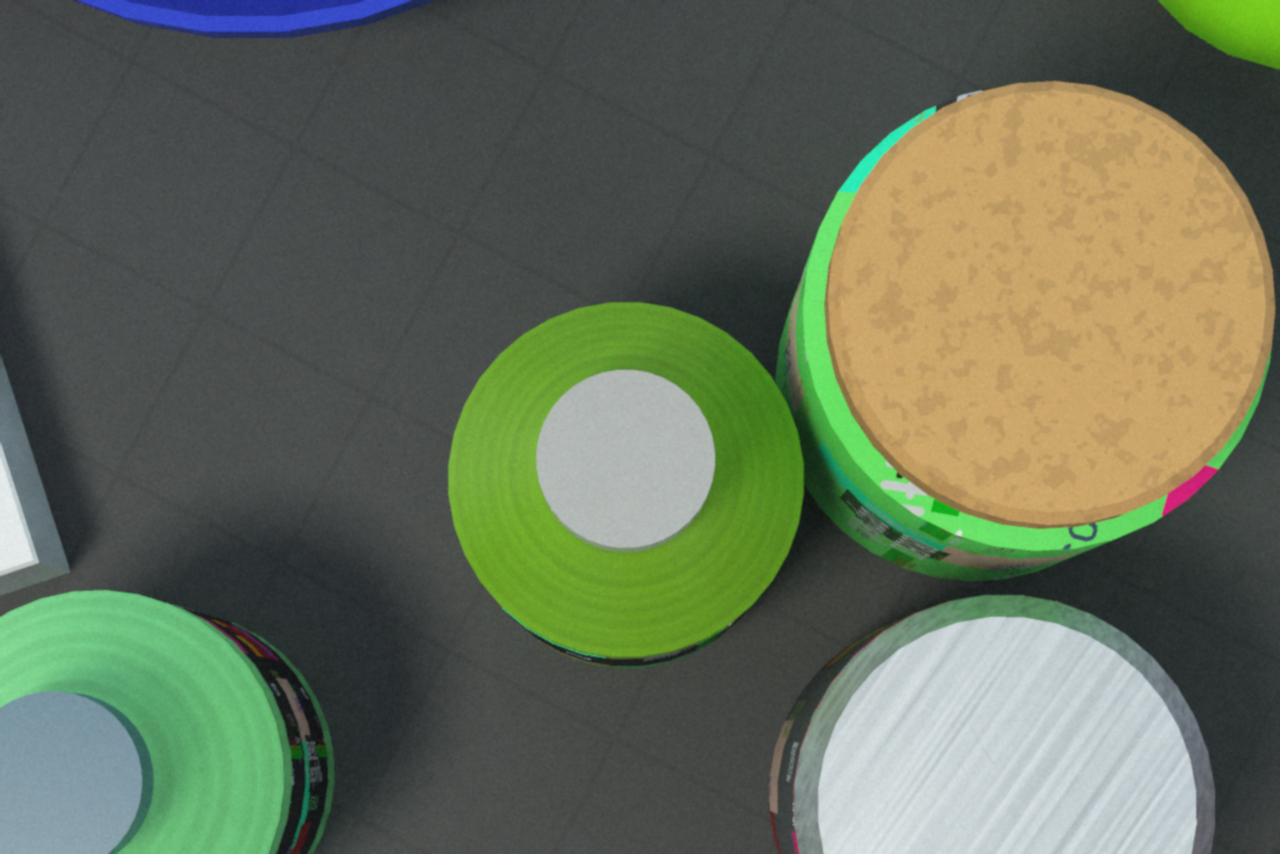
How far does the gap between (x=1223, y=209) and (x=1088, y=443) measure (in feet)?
0.15

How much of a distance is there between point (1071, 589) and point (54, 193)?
230mm

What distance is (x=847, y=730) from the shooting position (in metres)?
0.56

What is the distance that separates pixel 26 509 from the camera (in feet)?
2.12

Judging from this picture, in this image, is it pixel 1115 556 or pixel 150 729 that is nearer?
pixel 150 729

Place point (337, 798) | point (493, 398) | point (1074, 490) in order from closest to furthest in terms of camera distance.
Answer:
1. point (1074, 490)
2. point (493, 398)
3. point (337, 798)

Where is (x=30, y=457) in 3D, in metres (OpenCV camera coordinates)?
(-0.127, 0.006, 0.674)

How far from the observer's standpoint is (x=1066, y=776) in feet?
1.85

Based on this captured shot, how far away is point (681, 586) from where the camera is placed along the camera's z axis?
1.864ft

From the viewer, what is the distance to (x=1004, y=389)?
54.5cm

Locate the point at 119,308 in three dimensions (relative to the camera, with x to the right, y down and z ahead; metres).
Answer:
(-0.110, -0.025, 0.682)

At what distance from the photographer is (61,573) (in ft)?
2.21

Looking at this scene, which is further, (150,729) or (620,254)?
(620,254)

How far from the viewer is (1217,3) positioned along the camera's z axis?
63.7cm

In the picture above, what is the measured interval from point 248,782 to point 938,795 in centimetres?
12.1

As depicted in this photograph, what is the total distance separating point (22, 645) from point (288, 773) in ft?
0.18

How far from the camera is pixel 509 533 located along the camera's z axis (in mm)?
570

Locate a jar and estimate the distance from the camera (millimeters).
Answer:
(1025,331), 546 millimeters
